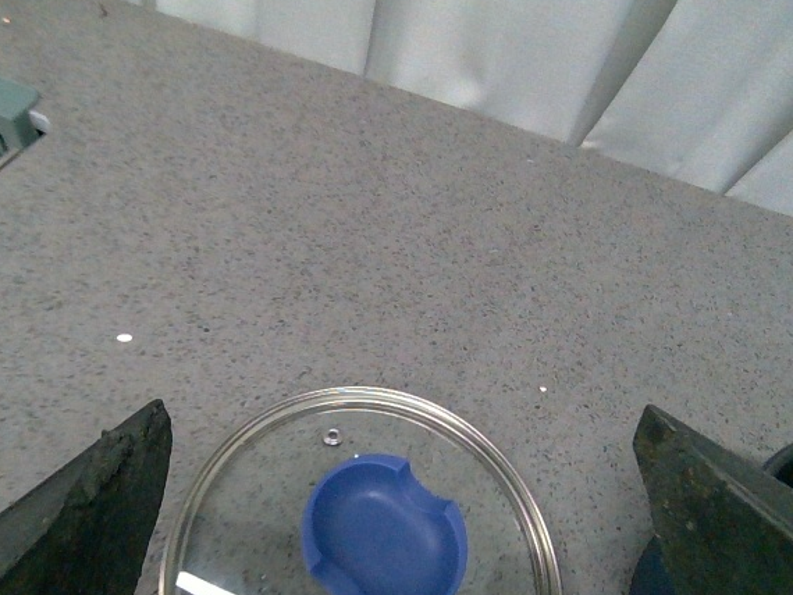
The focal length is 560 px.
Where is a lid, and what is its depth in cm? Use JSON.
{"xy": [238, 584], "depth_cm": 22.8}
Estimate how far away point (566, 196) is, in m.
0.421
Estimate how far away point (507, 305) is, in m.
0.345
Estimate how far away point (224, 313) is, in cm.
31.0
